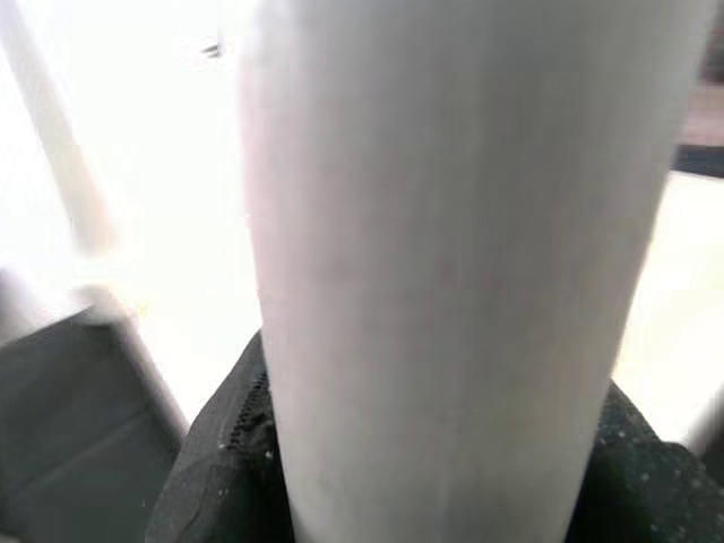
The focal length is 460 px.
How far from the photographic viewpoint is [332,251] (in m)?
0.05

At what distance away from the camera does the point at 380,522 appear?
2.13 inches

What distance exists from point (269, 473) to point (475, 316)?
0.04 meters

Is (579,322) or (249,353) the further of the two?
(249,353)

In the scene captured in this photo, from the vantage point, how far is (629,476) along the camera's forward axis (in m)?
0.06

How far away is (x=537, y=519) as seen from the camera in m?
0.06

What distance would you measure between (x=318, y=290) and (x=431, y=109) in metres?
0.02

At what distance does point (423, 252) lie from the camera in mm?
46

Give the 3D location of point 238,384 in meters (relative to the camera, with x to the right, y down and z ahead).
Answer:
(-0.019, 0.017, 0.068)

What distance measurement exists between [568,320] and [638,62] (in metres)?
0.03

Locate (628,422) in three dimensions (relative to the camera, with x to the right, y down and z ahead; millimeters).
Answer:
(37, 21, 63)

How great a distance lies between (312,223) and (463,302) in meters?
0.02

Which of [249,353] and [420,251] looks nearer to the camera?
[420,251]

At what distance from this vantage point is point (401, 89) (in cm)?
4.0

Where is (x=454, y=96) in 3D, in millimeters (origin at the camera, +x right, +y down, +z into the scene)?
(8, -15, 40)

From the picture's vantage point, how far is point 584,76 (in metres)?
0.04

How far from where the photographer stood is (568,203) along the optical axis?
4.5 cm

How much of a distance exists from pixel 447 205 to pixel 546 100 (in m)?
0.01

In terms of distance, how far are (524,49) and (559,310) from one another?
27 millimetres

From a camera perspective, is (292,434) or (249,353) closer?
(292,434)

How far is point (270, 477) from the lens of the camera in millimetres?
61
